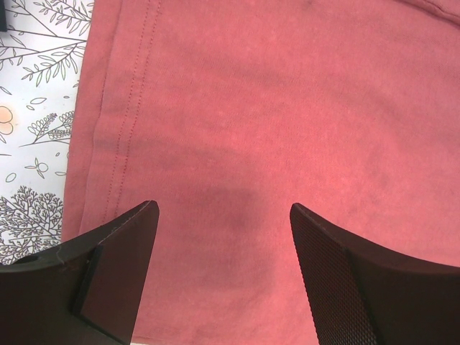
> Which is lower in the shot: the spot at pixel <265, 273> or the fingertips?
the spot at pixel <265, 273>
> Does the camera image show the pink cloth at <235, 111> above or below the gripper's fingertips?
above
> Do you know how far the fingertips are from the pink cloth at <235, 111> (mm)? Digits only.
63
